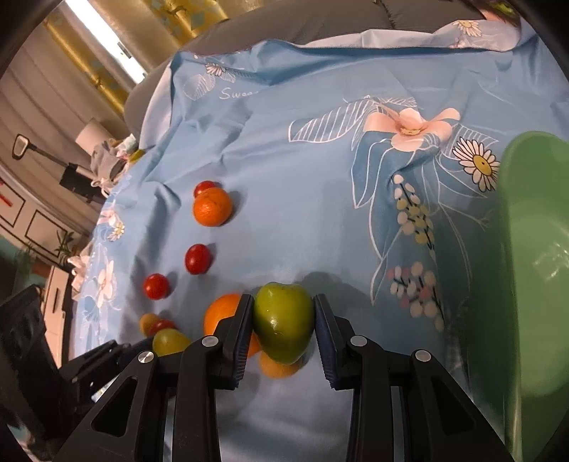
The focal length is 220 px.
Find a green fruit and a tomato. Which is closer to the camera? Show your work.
Green fruit: at (283, 313), depth: about 10.1 cm
Tomato: at (198, 255), depth: about 19.1 cm
Depths: 10.1 < 19.1
Closer: green fruit
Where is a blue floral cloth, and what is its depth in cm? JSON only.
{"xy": [356, 164], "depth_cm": 17.5}
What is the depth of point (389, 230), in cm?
13.1
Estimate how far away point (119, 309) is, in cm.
23.6
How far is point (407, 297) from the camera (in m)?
0.099
